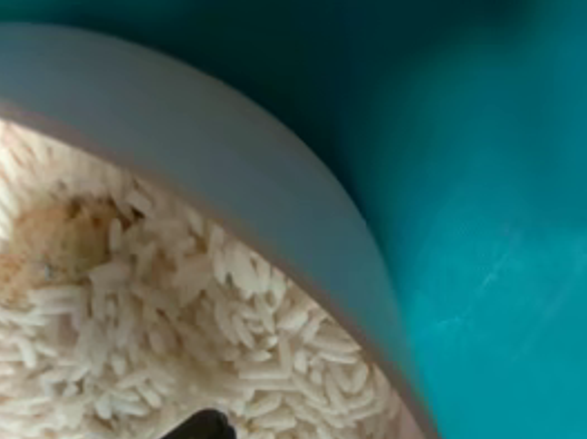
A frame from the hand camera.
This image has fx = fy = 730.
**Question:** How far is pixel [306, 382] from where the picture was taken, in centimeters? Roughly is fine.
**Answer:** Looks like 11 centimeters.

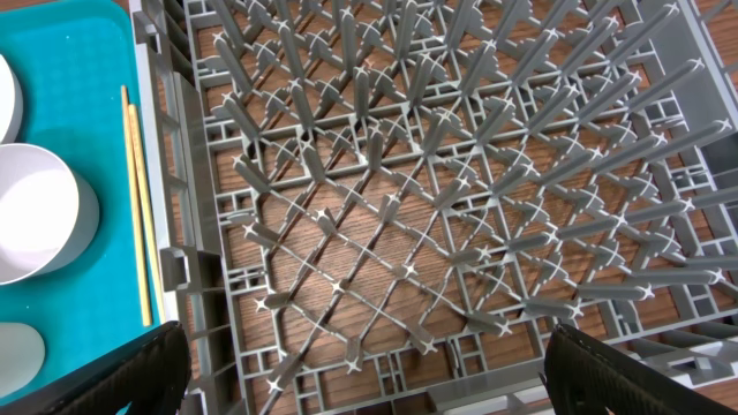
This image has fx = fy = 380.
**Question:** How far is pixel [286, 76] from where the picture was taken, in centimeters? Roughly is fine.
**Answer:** Looks like 38 centimeters.

